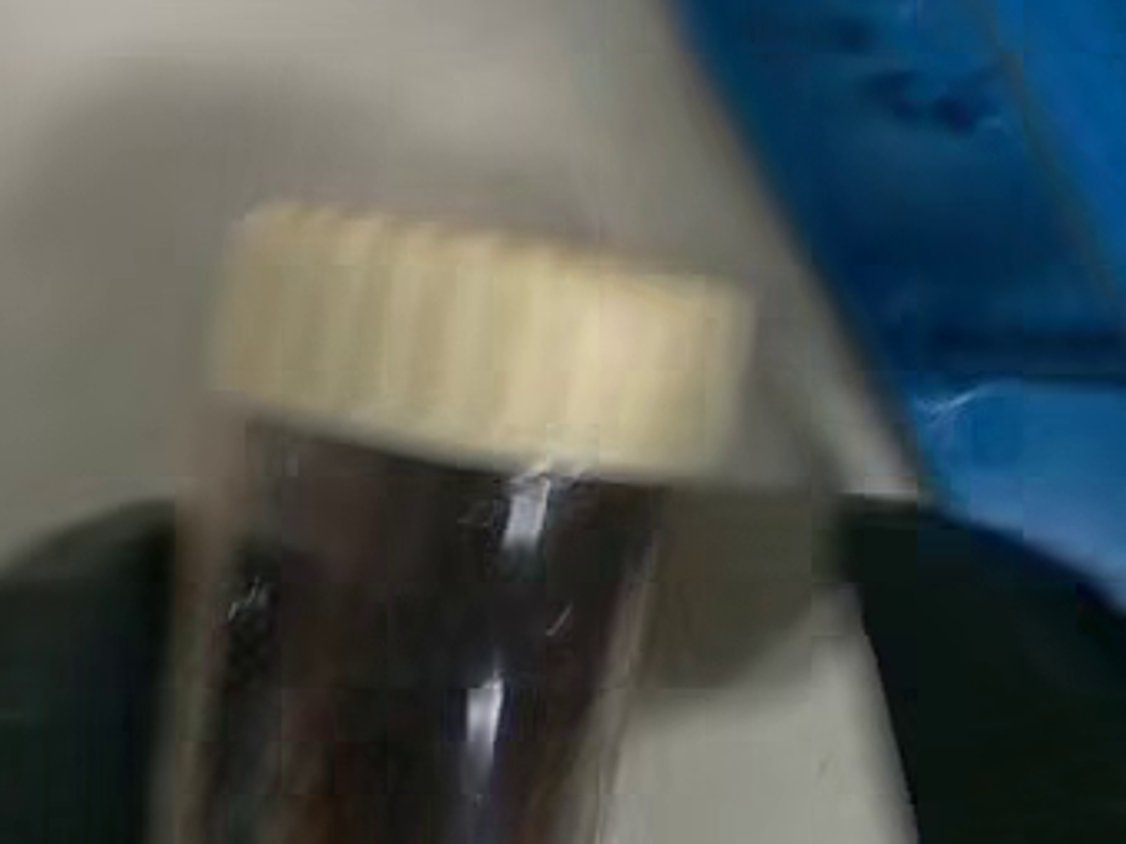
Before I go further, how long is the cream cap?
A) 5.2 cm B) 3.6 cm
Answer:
B) 3.6 cm
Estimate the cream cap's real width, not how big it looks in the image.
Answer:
1.4 cm
